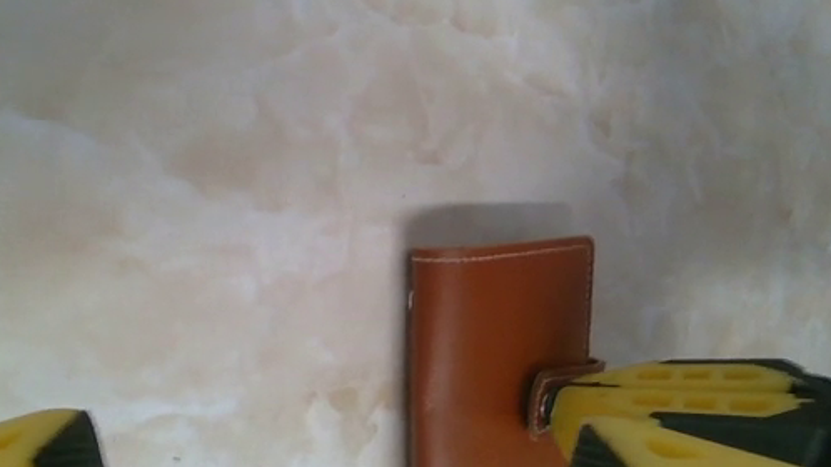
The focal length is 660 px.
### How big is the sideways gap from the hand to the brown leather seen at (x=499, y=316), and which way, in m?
right 0.051 m

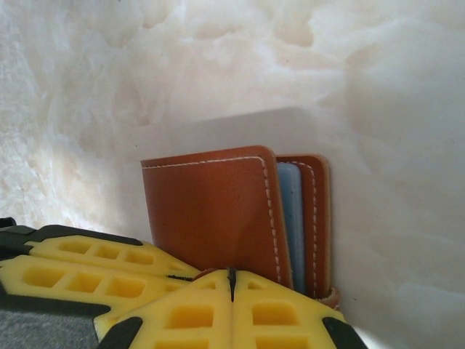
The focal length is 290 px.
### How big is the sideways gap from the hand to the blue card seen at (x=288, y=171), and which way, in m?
right 0.016 m

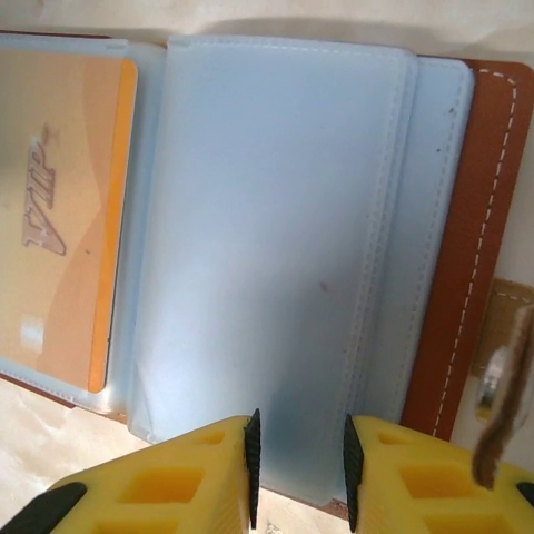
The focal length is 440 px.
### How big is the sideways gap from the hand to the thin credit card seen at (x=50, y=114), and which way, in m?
left 0.064 m

